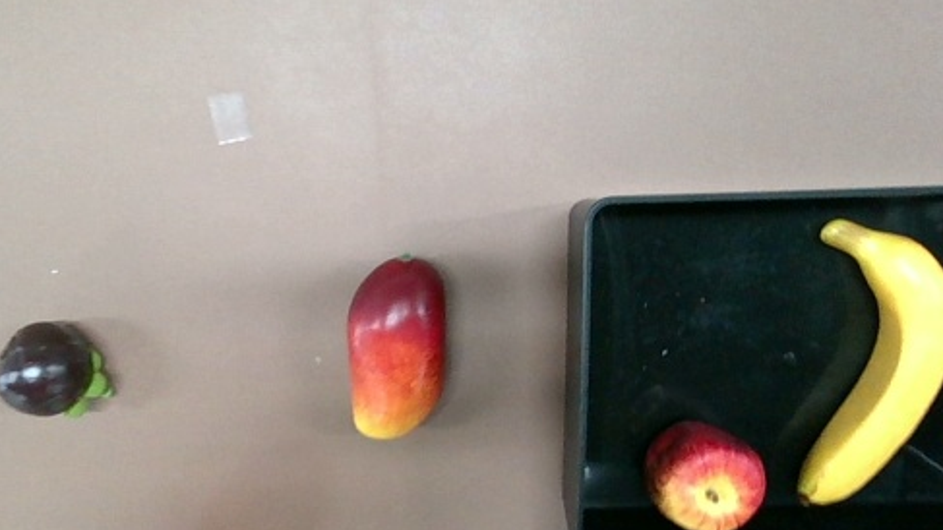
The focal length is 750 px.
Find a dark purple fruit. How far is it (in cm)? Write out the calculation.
Pixel: (51, 368)
Edge pixels: (54, 322), (54, 414)
Apparent size = 414 - 322 = 92 px
Actual size ≈ 6.1 cm
Distance = focal length · actual size / apparent size = 750 · 6.1 / 92 = 49.7 cm
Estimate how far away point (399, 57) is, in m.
0.464
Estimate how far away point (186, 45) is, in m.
0.467
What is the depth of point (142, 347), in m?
0.524
